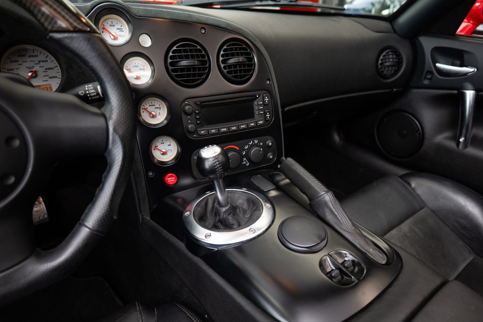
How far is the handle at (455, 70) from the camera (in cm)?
69.4
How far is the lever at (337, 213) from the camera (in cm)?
40.7
